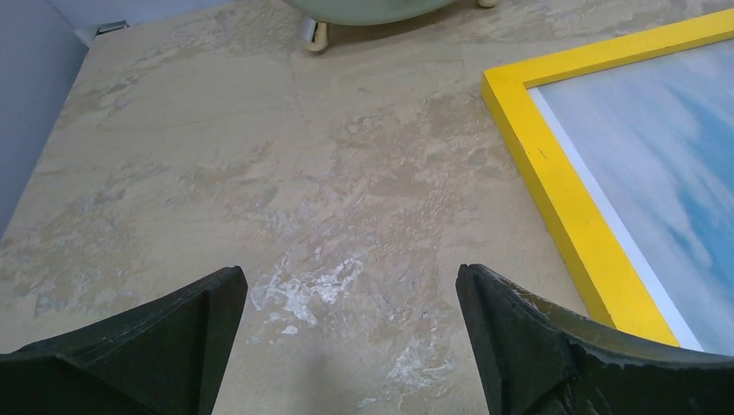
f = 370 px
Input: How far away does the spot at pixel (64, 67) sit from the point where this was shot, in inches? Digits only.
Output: 15.8
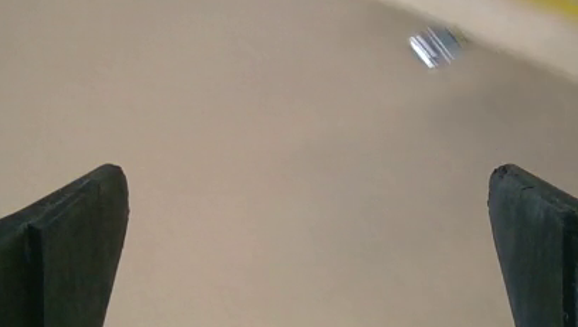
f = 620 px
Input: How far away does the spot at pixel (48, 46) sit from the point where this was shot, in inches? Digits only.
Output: 10.9
